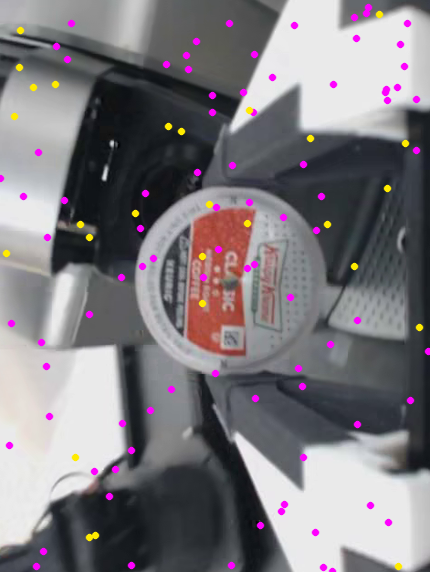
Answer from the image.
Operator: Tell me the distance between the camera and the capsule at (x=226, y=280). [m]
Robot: 0.117 metres
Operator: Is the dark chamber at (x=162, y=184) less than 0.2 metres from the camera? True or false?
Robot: false
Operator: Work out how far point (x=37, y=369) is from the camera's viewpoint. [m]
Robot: 0.935 metres
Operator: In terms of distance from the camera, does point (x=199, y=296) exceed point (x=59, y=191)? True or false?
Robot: false
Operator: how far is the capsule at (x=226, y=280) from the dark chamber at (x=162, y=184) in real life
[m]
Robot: 0.176 metres
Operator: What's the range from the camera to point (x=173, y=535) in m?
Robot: 0.591 metres
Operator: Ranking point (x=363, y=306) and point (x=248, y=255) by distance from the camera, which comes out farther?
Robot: point (x=363, y=306)
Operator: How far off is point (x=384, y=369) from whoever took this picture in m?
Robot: 0.497 metres
